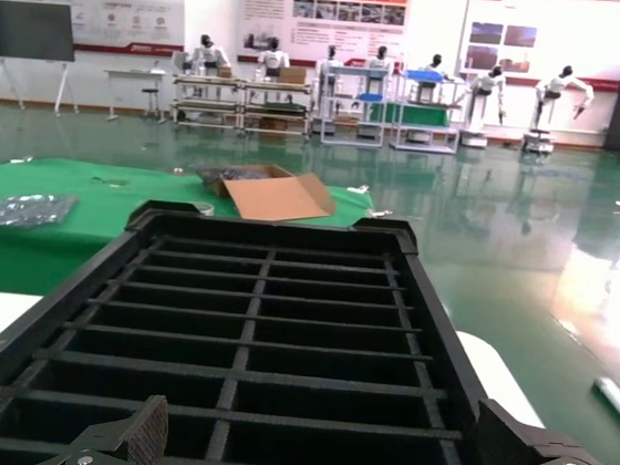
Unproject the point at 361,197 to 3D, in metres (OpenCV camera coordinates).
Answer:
(0.162, -0.110, 1.376)

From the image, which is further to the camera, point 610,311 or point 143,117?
point 143,117

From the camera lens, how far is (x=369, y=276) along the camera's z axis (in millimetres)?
490

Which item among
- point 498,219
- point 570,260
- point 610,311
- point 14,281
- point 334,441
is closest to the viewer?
point 334,441

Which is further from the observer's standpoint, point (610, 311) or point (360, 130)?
point (360, 130)

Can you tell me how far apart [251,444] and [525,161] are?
22.080 ft

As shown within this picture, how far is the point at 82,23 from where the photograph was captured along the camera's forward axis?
6.175 m

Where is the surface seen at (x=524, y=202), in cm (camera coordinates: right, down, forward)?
(215.1, -30.7, 440.3)

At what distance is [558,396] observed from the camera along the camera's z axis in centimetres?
178.2

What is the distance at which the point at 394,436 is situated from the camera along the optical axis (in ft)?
0.895

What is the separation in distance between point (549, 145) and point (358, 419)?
23.165 ft

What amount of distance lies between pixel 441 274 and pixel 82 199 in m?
2.193

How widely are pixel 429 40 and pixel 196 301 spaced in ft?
22.144

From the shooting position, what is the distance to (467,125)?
6.271 m

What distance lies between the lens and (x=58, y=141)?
492.2 cm

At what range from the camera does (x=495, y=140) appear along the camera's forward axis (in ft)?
21.639

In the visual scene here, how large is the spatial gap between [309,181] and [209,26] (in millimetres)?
5916

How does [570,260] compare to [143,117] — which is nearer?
[570,260]

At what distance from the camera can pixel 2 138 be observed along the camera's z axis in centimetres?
478.2

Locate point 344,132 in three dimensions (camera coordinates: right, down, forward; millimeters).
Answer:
(496, -1434, 6199)

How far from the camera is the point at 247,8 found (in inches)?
243.84

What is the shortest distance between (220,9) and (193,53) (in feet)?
2.949

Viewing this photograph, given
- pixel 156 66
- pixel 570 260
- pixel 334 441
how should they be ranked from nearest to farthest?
pixel 334 441
pixel 570 260
pixel 156 66
